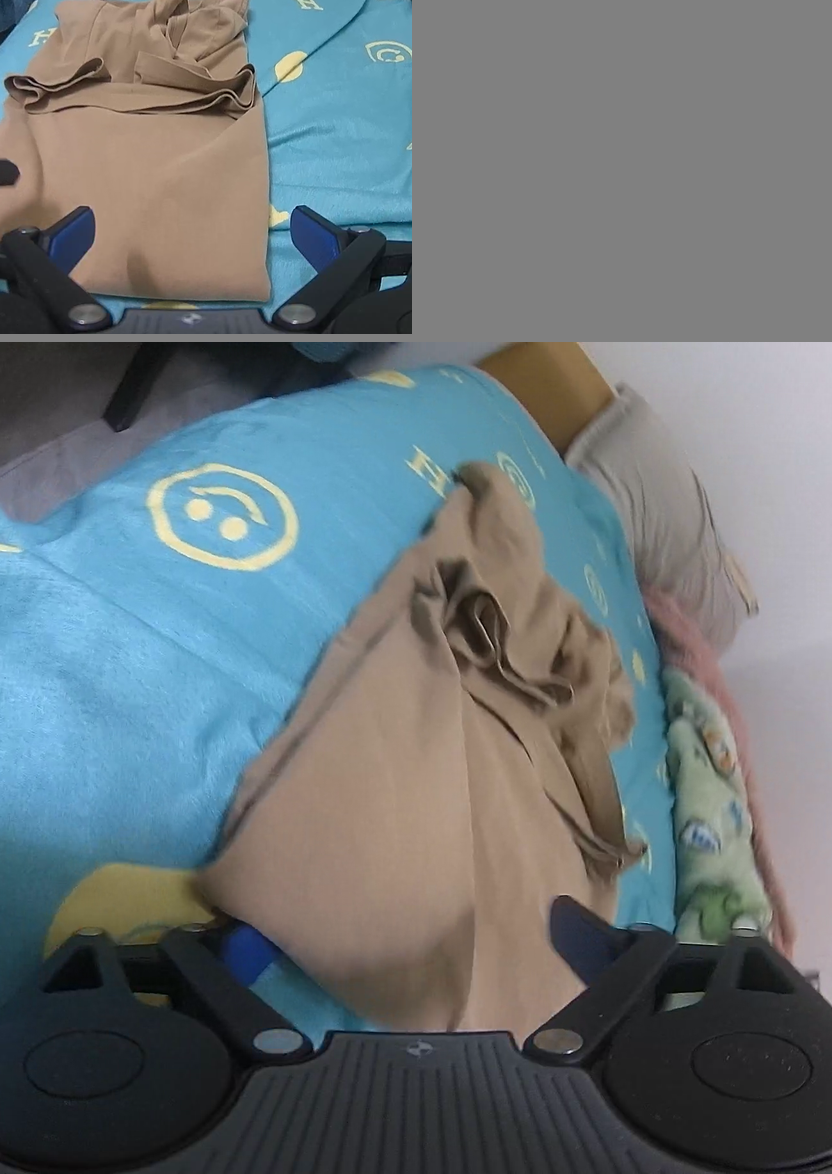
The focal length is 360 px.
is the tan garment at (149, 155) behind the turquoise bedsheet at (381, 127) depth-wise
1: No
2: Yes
1
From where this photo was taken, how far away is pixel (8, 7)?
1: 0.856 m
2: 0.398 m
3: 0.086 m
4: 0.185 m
1
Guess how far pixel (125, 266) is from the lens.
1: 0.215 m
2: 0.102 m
1
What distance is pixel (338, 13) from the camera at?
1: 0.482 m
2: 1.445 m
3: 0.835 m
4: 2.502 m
1
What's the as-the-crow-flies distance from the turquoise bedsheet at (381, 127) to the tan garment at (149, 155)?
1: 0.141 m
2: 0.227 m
2
